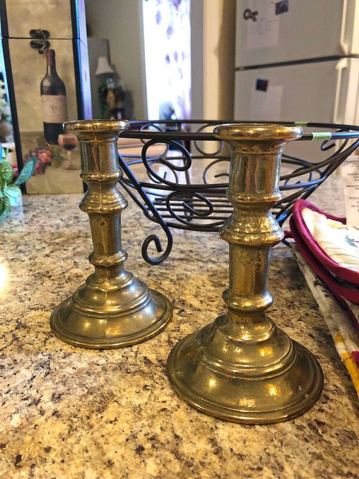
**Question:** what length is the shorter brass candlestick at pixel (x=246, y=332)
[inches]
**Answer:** 7.0

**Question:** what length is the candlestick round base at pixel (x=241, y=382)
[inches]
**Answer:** 3.7

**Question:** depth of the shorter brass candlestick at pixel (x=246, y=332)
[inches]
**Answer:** 13.0

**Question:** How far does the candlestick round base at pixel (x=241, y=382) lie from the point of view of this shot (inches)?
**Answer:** 12.7

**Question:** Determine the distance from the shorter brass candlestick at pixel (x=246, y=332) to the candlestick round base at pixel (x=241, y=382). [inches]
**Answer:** 1.2

